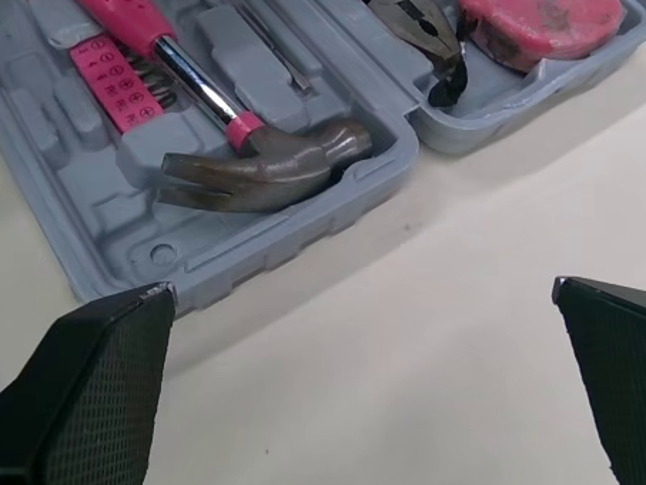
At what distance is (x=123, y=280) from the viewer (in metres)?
0.17

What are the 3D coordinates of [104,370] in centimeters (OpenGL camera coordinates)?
(-2.7, -1.6, -6.9)

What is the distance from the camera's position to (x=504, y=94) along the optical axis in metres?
0.23

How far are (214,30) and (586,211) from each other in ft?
0.51

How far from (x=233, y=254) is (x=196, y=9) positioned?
0.12 meters

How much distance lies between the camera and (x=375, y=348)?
0.565ft

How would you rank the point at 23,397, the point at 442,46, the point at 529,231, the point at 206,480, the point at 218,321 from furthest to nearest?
1. the point at 442,46
2. the point at 529,231
3. the point at 218,321
4. the point at 206,480
5. the point at 23,397

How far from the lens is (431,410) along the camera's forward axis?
165 millimetres

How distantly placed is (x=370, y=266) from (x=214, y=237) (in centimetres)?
5.2

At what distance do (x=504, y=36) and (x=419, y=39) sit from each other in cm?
3.4

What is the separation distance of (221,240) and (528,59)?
0.463ft

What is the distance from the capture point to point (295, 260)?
0.19 metres

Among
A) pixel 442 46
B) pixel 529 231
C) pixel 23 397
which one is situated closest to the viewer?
pixel 23 397

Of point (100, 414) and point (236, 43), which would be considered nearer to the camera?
point (100, 414)

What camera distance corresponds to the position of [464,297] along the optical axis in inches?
7.19

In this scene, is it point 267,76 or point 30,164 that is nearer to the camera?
point 30,164

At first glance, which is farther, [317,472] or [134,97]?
[134,97]

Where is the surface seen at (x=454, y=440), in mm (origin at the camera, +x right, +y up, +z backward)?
(38, -56, -161)

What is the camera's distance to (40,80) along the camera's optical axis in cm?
20.5

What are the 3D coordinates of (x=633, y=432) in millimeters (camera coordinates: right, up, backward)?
(44, -27, -80)

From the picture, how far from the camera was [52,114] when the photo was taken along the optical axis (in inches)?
7.76

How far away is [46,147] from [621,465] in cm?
18.4

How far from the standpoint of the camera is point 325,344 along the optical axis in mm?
172
